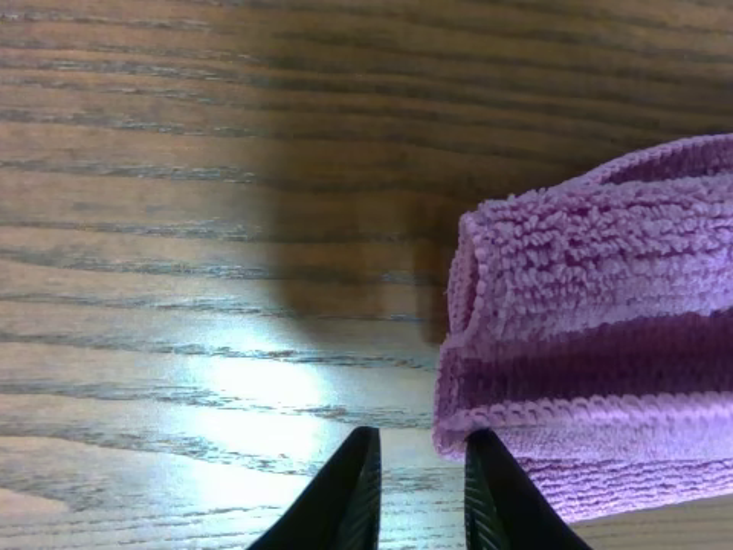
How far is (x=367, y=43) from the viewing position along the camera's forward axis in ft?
0.355

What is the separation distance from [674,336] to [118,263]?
0.122 metres

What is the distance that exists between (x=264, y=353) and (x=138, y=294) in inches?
1.26

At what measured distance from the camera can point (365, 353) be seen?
126 millimetres

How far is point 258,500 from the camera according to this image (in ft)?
0.444

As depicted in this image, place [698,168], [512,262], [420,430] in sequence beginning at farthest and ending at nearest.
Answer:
[420,430] > [698,168] > [512,262]

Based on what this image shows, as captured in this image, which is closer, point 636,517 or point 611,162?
point 611,162

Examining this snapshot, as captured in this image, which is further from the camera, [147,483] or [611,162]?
[147,483]

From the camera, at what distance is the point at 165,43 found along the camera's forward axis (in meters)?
0.108

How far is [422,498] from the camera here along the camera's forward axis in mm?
136

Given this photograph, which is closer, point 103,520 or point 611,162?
point 611,162

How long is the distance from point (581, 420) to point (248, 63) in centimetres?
10.1

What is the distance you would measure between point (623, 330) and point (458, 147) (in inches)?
2.13

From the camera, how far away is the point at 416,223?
118mm

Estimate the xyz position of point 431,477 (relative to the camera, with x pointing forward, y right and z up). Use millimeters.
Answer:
(135, 18, -56)

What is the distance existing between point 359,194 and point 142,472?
9.0cm

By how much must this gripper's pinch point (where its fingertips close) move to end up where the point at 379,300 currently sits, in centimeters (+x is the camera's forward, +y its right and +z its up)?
(2.7, -0.6, 2.8)

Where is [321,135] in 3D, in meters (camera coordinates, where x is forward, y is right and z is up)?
(0.113, -0.010, 0.031)

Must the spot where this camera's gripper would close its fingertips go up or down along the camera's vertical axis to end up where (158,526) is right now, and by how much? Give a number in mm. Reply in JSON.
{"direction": "down", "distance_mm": 33}

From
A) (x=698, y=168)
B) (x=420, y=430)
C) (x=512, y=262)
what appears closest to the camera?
(x=512, y=262)

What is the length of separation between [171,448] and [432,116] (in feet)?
0.342

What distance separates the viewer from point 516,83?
11.0 cm

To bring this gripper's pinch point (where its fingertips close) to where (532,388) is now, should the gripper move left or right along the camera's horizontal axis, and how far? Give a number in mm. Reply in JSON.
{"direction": "right", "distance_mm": 23}

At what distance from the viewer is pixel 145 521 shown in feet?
0.446

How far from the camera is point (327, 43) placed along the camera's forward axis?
10.8 cm

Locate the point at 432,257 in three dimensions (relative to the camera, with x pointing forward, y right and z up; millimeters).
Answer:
(120, 16, 4)

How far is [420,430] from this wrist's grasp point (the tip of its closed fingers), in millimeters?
37
